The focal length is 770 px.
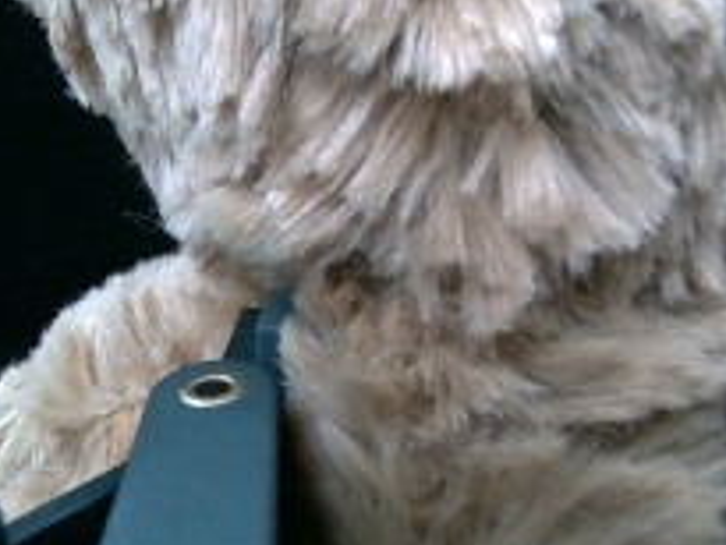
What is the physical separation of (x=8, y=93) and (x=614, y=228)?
140.1 centimetres

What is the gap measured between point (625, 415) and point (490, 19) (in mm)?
40

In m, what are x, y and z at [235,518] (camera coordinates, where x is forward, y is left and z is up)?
(0.061, 0.010, -0.019)

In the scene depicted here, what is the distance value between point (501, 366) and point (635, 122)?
0.027 metres

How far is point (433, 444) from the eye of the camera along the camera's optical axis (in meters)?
0.076

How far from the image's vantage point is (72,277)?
150.3 cm

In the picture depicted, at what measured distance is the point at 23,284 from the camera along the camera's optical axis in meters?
1.437

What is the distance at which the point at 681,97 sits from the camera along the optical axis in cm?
7.1

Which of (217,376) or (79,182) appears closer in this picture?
(217,376)

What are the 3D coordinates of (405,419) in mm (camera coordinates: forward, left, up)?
(76, -4, -14)

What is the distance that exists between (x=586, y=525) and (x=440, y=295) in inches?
1.03

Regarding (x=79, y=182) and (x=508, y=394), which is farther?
(x=79, y=182)

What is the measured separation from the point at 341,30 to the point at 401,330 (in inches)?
1.17

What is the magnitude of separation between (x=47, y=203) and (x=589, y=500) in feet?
4.848

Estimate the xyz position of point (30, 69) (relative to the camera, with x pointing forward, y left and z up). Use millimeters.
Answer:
(1307, 559, 344)

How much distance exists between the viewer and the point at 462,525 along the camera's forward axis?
7.6cm

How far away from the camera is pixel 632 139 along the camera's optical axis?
0.070 metres

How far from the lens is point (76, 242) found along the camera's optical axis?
148.4 cm

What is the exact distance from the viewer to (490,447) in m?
0.076

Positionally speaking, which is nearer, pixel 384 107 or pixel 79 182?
pixel 384 107

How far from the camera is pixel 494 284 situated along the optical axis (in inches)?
2.87
